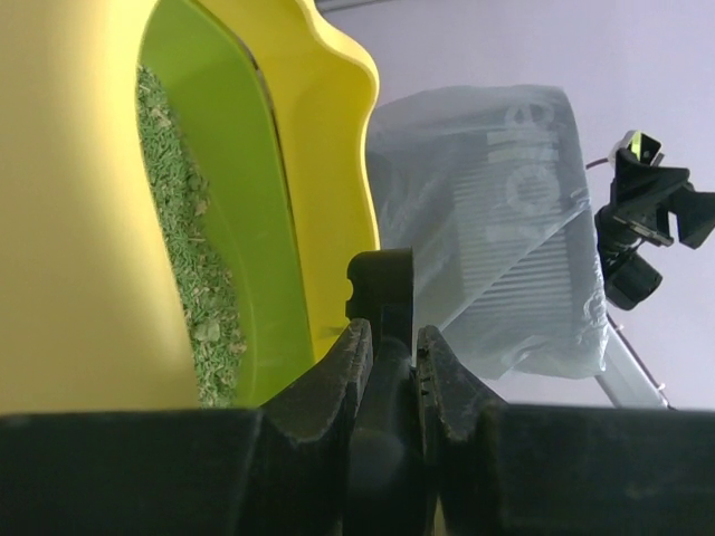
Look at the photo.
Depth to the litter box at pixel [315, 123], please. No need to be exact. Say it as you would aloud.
thirteen inches

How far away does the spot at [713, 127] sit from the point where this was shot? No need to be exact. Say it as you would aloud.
thirty-one inches

